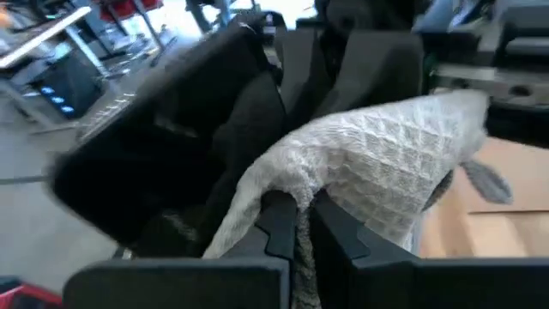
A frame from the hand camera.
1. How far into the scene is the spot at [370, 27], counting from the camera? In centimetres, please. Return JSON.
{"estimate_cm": 10.1}
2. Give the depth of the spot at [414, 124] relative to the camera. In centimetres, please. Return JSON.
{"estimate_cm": 10.3}
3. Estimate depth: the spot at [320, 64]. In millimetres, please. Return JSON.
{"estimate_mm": 103}
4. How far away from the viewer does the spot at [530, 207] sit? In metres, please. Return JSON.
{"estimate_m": 0.308}
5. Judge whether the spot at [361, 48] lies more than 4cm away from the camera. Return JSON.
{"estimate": true}
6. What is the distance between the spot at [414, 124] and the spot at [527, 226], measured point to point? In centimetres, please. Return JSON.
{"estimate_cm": 31.0}
